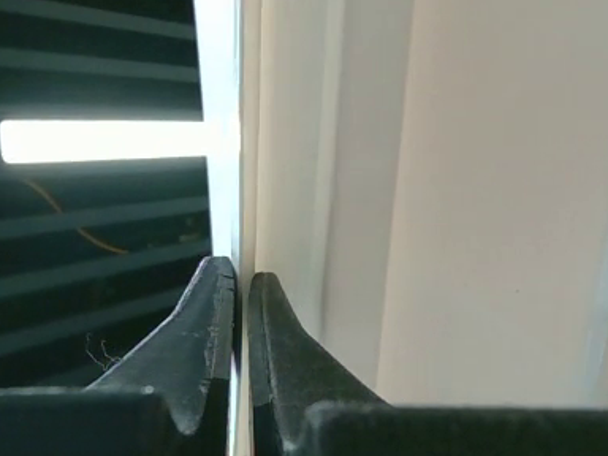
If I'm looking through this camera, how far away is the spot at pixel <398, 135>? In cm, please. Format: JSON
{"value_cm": 15.0}
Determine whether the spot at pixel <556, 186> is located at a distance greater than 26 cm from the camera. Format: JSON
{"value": false}
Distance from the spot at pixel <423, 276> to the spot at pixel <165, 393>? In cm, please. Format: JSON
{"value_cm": 9.4}
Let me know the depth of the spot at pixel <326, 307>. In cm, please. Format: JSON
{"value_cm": 15.4}
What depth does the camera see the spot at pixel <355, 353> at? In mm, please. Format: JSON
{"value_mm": 162}
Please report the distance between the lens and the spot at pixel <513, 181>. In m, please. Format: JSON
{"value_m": 0.159}
